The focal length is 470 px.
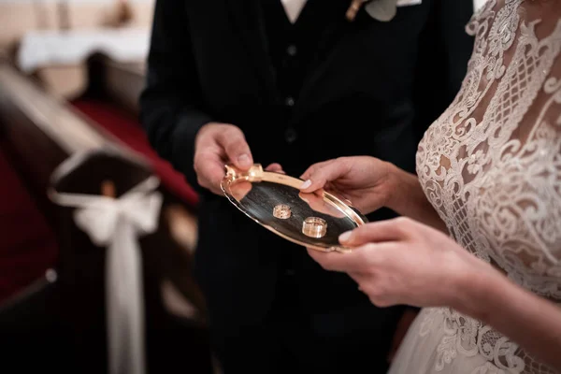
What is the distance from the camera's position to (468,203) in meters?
0.58

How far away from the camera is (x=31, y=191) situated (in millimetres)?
2379

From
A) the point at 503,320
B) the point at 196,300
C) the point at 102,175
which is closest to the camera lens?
the point at 503,320

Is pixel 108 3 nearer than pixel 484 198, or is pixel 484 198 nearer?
pixel 484 198

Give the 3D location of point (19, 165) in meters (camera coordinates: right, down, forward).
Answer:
(-1.46, -0.12, 2.65)

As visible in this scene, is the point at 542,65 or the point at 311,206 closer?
the point at 542,65

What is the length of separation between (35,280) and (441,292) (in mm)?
1592

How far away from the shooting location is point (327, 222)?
603 millimetres

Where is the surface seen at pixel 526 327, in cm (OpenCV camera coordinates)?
(25, 14, 47)

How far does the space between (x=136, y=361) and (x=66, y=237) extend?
18.8 inches

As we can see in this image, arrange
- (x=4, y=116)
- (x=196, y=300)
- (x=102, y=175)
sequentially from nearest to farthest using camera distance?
(x=102, y=175) < (x=196, y=300) < (x=4, y=116)

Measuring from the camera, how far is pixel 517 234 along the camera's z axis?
0.51m

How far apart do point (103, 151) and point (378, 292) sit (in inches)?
52.1

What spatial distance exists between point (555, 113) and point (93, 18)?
475 cm

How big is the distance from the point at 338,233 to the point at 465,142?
0.21 meters

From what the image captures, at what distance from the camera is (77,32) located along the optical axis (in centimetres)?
431

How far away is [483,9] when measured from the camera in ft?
2.34

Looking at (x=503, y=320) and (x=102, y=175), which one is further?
(x=102, y=175)

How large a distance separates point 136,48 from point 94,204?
9.80ft

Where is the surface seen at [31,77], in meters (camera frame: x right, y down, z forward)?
(-1.88, -0.83, 3.57)

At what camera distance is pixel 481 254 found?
2.04 ft

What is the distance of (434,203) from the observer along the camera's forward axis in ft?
2.22

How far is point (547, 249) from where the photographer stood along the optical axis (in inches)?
19.5
